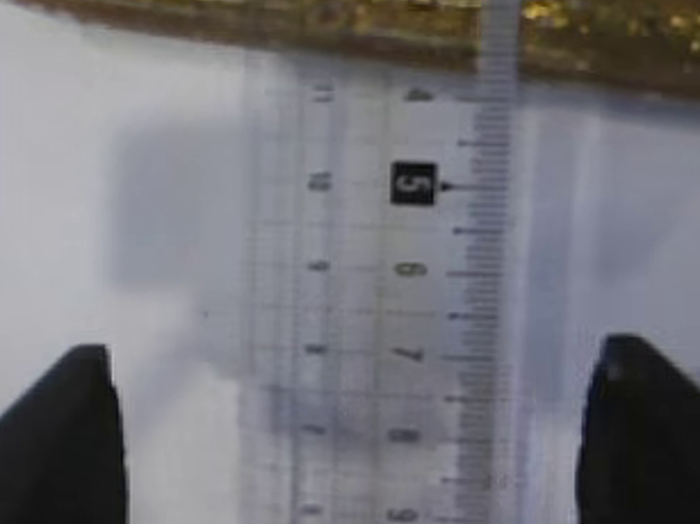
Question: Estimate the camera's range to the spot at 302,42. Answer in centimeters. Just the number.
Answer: 12.3

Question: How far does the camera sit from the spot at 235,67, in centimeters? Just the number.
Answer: 13.5

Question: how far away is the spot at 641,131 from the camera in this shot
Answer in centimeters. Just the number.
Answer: 13.3

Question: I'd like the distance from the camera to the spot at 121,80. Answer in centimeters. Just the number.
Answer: 13.7

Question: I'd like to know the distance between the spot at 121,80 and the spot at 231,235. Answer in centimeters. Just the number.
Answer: 2.4

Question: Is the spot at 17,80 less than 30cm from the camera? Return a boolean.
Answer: true

